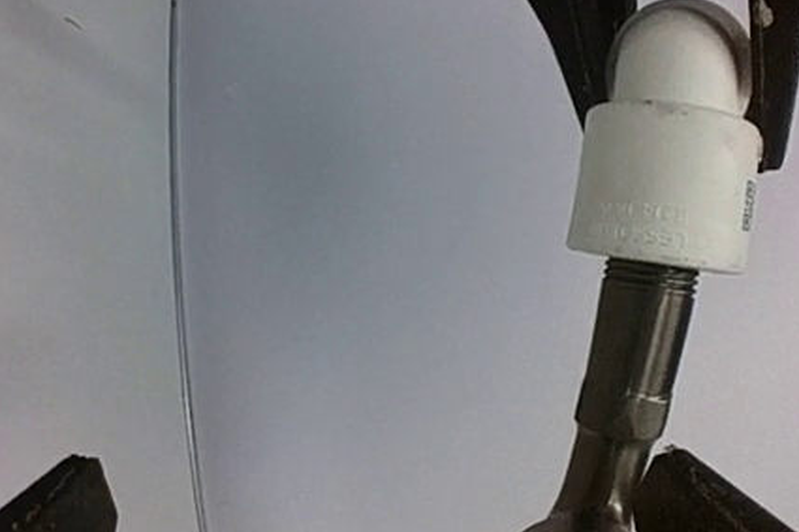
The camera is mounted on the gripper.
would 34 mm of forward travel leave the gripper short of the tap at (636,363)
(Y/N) N.
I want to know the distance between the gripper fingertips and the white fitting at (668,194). Distance is 70 mm.
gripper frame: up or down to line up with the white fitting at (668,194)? In the gripper's frame, the vertical direction toward the white fitting at (668,194) is up.
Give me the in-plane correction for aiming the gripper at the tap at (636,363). 46 mm to the right and 8 mm up should do it.
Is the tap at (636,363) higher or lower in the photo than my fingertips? The tap at (636,363) is higher in the photo.
